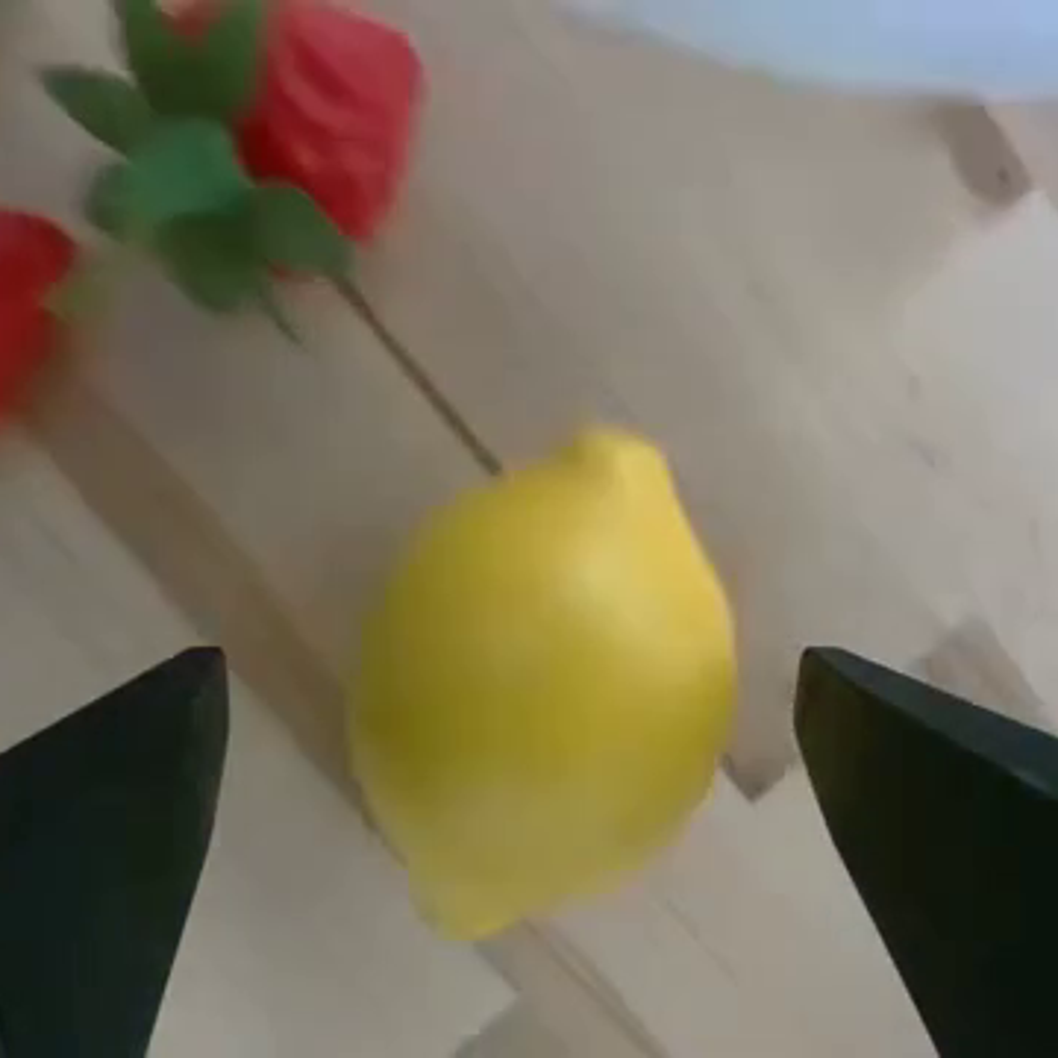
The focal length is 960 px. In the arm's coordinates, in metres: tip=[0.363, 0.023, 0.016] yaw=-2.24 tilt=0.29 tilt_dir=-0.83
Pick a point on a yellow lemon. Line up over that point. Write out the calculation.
Yellow lemon: at (545, 695)
Spot straight below the gripper: (545, 690)
Gap right in the picture ≈ -0.001 m
Gap up in the picture ≈ 0.001 m
Picture right, in the arm's axes = (cos(yaw), sin(yaw)) = (cos(-2.24), sin(-2.24)) = (-0.620, -0.784)
Picture up, in the arm's axes = (-sin(yaw), cos(yaw)) = (0.784, -0.620)
Move = gap right × picture right + gap up × picture up = -0.001 × (-0.620, -0.784) + 0.001 × (0.784, -0.620) = (0.001, 0.000) m
New position = tip + move = (0.363, 0.023) + (0.001, 0.000) = (0.364, 0.023) m
Distance to move = √(0.001² + 0.000²) = 0.001 m
Lined up to begin with (within 0.02 m)? 0.001 < 0.02, so yes
